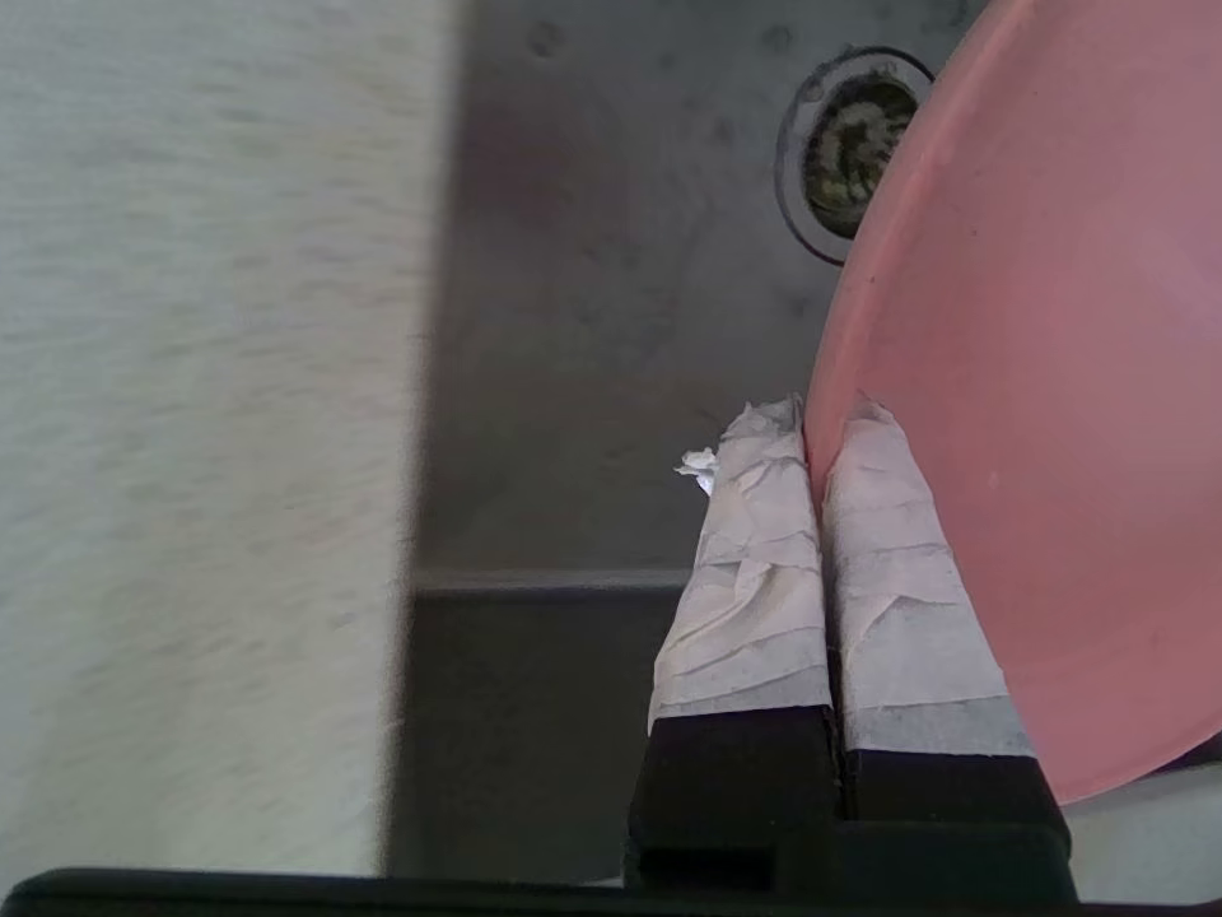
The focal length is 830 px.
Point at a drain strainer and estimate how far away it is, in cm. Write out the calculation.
Position in the image: (859, 97)
Endpoints: (793, 231), (883, 49)
Size in pixels = sqrt((883 - 793)**2 + (231 - 49)**2) = 203 px
Physical size ~ 11.1 cm
Distance = focal length * physical size / size in pixels = 830 * 11.1 / 203 = 45.4 cm
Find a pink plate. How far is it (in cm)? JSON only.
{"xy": [1183, 320], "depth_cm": 17.7}
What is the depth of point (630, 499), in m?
0.491
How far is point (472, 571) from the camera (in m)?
0.458
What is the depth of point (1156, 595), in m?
0.208
